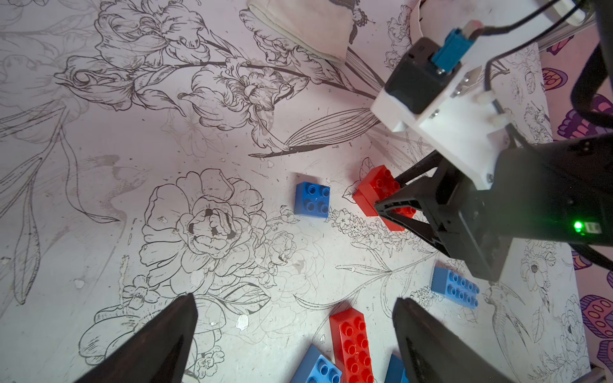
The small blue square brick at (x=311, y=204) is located thirteen centimetres from the end effector's fingertips.
